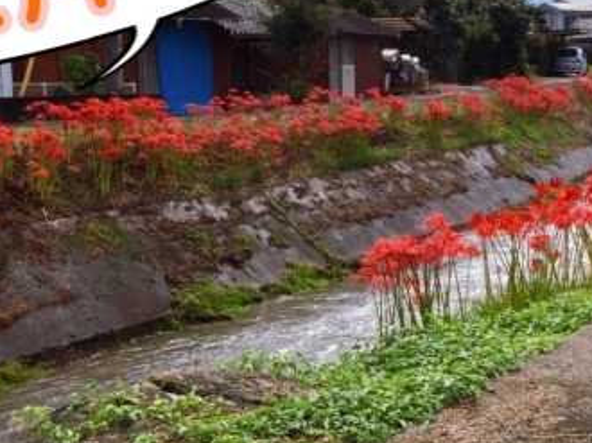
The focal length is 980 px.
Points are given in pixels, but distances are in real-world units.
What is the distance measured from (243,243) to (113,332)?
264 centimetres

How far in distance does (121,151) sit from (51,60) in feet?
41.8

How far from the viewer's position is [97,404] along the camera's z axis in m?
5.28

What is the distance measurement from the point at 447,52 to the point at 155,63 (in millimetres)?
19908

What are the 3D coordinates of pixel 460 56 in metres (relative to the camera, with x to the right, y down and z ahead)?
(6.97, -7.01, 41.14)

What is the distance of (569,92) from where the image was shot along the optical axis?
26919 millimetres

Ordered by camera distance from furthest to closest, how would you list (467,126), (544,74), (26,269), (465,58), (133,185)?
(544,74) → (465,58) → (467,126) → (133,185) → (26,269)

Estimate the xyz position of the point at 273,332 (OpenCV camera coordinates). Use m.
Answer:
(-0.22, 1.11, 9.83)

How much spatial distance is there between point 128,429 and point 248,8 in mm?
23686

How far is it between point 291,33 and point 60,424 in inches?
786

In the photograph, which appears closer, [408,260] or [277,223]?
[408,260]

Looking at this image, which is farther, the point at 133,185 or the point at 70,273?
the point at 133,185

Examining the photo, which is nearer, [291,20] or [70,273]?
[70,273]

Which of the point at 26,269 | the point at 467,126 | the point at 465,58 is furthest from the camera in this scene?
the point at 465,58

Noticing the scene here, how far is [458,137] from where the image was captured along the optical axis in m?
18.8

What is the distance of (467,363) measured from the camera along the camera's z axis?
5.64 meters

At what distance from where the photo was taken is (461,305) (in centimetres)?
837

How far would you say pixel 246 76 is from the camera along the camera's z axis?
26.7 metres

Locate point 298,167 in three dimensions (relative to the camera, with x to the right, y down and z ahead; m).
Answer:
(0.05, -0.78, 14.27)

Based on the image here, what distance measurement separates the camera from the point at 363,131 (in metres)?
15.4

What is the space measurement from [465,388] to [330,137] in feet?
33.5

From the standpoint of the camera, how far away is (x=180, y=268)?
1104cm

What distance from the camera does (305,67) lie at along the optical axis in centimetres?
2557
